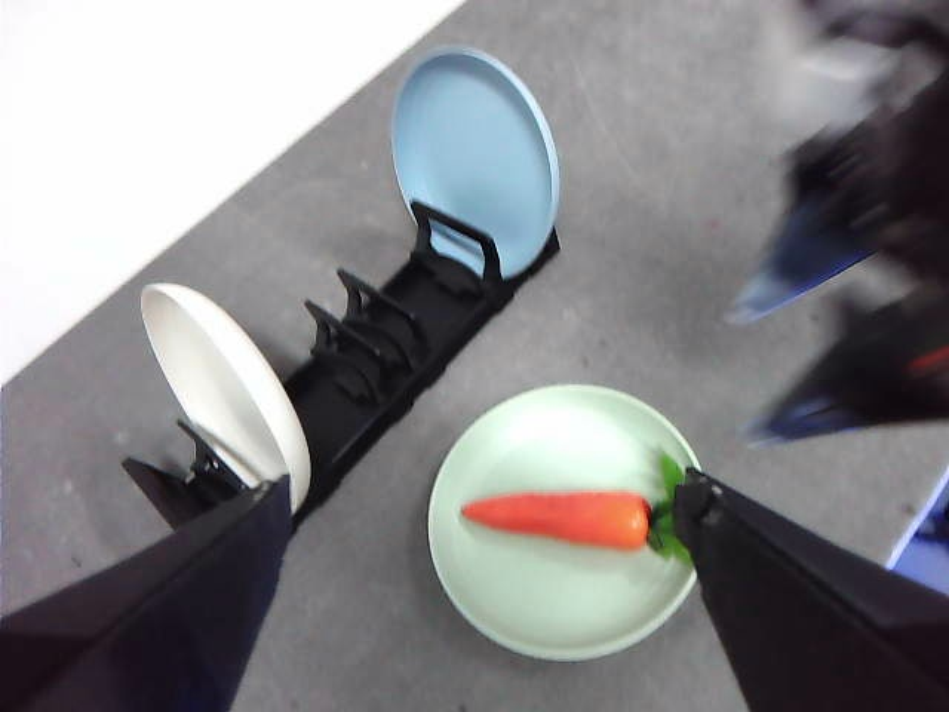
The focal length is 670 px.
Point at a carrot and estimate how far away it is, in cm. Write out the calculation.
Location: (611, 519)
Edge pixels: (476, 501), (648, 523)
Apparent size = sqrt((648 - 476)**2 + (523 - 501)**2) = 173 px
Real size ~ 12.7 cm
Distance = focal length * real size / apparent size = 670 * 12.7 / 173 = 49.2 cm
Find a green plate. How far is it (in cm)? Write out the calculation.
Location: (552, 600)
Edge pixels: (558, 659), (566, 386)
Apparent size = sqrt((566 - 558)**2 + (659 - 386)**2) = 273 px
Real size ~ 19.8 cm
Distance = focal length * real size / apparent size = 670 * 19.8 / 273 = 48.6 cm
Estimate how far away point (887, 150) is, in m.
0.23
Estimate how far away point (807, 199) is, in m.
0.29
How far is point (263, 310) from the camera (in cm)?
69.9
